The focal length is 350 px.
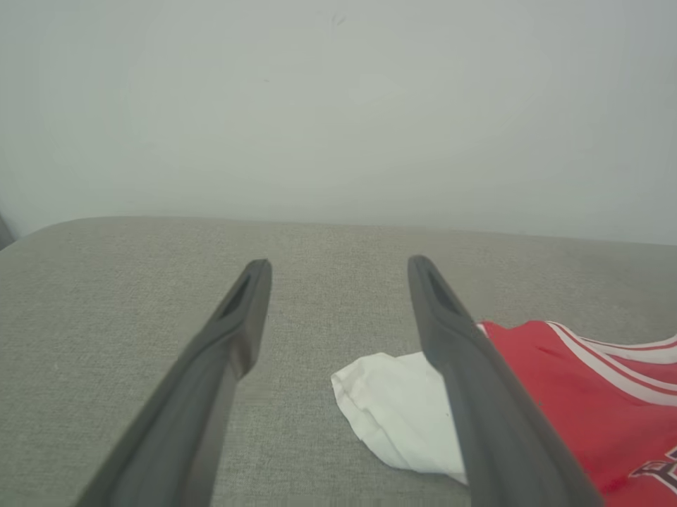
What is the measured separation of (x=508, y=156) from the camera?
598 mm

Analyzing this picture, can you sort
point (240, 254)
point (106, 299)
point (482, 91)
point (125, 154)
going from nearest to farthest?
point (106, 299), point (240, 254), point (482, 91), point (125, 154)

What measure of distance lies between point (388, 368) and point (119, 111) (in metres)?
0.60

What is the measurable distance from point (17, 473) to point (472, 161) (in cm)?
66.0

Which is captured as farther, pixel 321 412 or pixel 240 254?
pixel 240 254

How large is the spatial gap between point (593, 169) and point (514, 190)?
0.15m

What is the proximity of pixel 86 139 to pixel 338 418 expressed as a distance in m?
0.65

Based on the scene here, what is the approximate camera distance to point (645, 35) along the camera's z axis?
1.596 feet

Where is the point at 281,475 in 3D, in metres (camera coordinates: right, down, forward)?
(-0.034, 0.133, 0.209)

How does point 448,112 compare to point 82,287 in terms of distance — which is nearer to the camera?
point 82,287

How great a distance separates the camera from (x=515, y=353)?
267 millimetres

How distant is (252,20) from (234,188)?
27.5cm

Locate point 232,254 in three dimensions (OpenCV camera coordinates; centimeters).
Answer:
(-12.1, 0.1, 40.1)

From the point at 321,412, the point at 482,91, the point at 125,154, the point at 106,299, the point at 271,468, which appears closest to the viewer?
the point at 271,468

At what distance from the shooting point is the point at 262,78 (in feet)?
1.77

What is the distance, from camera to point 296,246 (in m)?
0.42

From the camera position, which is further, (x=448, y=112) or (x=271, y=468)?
(x=448, y=112)

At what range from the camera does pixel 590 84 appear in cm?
52.8

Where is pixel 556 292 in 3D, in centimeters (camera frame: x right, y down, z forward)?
(23.4, 4.2, 35.8)

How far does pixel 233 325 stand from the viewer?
77mm

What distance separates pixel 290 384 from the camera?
0.26 metres

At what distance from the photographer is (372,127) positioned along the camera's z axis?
577 millimetres

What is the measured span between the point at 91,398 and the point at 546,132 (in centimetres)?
70.2
